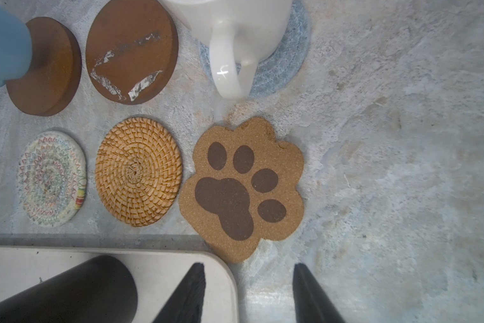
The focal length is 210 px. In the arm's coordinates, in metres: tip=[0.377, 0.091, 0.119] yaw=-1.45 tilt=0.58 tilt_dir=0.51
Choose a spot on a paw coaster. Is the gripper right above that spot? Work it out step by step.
Paw coaster: at (240, 197)
Where the gripper would land: (272, 220)
Error right in the picture ≈ -0.030 m
Error up in the picture ≈ 0.019 m
Picture right, in the arm's axes = (cos(yaw), sin(yaw)) = (cos(-1.45), sin(-1.45)) = (0.121, -0.993)
Picture up, in the arm's axes = (-sin(yaw), cos(yaw)) = (0.993, 0.121)
Move = error right * picture right + error up * picture up = -0.030 * (0.121, -0.993) + 0.019 * (0.993, 0.121) = (0.015, 0.032) m
New position = tip + move = (0.377, 0.091) + (0.015, 0.032) = (0.392, 0.123) m
Distance to move = sqrt(0.015^2 + 0.032^2) = 0.035 m
Lined up (within 0.02 m)? 0.035 >= 0.02, so no
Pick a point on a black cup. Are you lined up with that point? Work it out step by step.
Black cup: at (81, 306)
Where the gripper would land: (272, 220)
Error right in the picture ≈ -0.155 m
Error up in the picture ≈ -0.064 m
Picture right, in the arm's axes = (cos(yaw), sin(yaw)) = (cos(-1.45), sin(-1.45)) = (0.121, -0.993)
Picture up, in the arm's axes = (-sin(yaw), cos(yaw)) = (0.993, 0.121)
Move = error right * picture right + error up * picture up = -0.155 * (0.121, -0.993) + (-0.064) * (0.993, 0.121) = (-0.082, 0.146) m
New position = tip + move = (0.377, 0.091) + (-0.082, 0.146) = (0.295, 0.237) m
Distance to move = sqrt((-0.082)^2 + 0.146^2) = 0.167 m
Lined up (within 0.02 m)? 0.167 >= 0.02, so no
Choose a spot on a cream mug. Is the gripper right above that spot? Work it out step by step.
Cream mug: at (229, 0)
Where the gripper would land: (272, 220)
Error right in the picture ≈ -0.006 m
Error up in the picture ≈ 0.116 m
Picture right, in the arm's axes = (cos(yaw), sin(yaw)) = (cos(-1.45), sin(-1.45)) = (0.121, -0.993)
Picture up, in the arm's axes = (-sin(yaw), cos(yaw)) = (0.993, 0.121)
Move = error right * picture right + error up * picture up = -0.006 * (0.121, -0.993) + 0.116 * (0.993, 0.121) = (0.114, 0.020) m
New position = tip + move = (0.377, 0.091) + (0.114, 0.020) = (0.491, 0.111) m
Distance to move = sqrt(0.114^2 + 0.020^2) = 0.116 m
Lined up (within 0.02 m)? 0.116 >= 0.02, so no
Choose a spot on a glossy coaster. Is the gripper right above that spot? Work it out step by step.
Glossy coaster: at (132, 38)
Where the gripper would land: (272, 220)
Error right in the picture ≈ -0.142 m
Error up in the picture ≈ 0.170 m
Picture right, in the arm's axes = (cos(yaw), sin(yaw)) = (cos(-1.45), sin(-1.45)) = (0.121, -0.993)
Picture up, in the arm's axes = (-sin(yaw), cos(yaw)) = (0.993, 0.121)
Move = error right * picture right + error up * picture up = -0.142 * (0.121, -0.993) + 0.170 * (0.993, 0.121) = (0.152, 0.162) m
New position = tip + move = (0.377, 0.091) + (0.152, 0.162) = (0.529, 0.253) m
Distance to move = sqrt(0.152^2 + 0.162^2) = 0.222 m
Lined up (within 0.02 m)? 0.222 >= 0.02, so no
